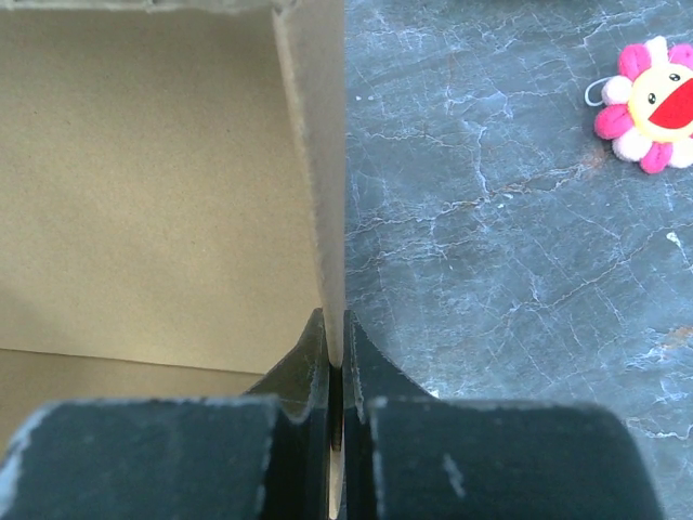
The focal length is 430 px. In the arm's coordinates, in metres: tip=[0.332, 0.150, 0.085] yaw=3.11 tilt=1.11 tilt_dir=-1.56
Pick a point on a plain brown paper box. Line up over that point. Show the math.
Plain brown paper box: at (171, 141)
Going straight down, the gripper lands at: (352, 335)
Gap right in the image ≈ -0.051 m
Gap up in the image ≈ 0.055 m
Image right, in the arm's axes = (cos(yaw), sin(yaw)) = (cos(3.11), sin(3.11)) = (-1.000, 0.032)
Image up, in the arm's axes = (-sin(yaw), cos(yaw)) = (-0.032, -1.000)
Move = gap right · image right + gap up · image up = -0.051 · (-1.000, 0.032) + 0.055 · (-0.032, -1.000) = (0.049, -0.057) m
Goal = tip + move = (0.332, 0.150) + (0.049, -0.057) = (0.381, 0.093) m
Distance to move = √(0.049² + (-0.057)²) = 0.075 m
Lined up before moving (within 0.02 m)? 0.075 ≥ 0.02, so no
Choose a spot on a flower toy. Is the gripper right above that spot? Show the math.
Flower toy: at (645, 118)
Going straight down, the gripper lands at: (352, 335)
Gap right in the image ≈ 0.151 m
Gap up in the image ≈ 0.105 m
Image right, in the arm's axes = (cos(yaw), sin(yaw)) = (cos(3.11), sin(3.11)) = (-1.000, 0.032)
Image up, in the arm's axes = (-sin(yaw), cos(yaw)) = (-0.032, -1.000)
Move = gap right · image right + gap up · image up = 0.151 · (-1.000, 0.032) + 0.105 · (-0.032, -1.000) = (-0.154, -0.100) m
Goal = tip + move = (0.332, 0.150) + (-0.154, -0.100) = (0.178, 0.050) m
Distance to move = √((-0.154)² + (-0.100)²) = 0.184 m
Lined up (within 0.02 m)? 0.184 ≥ 0.02, so no
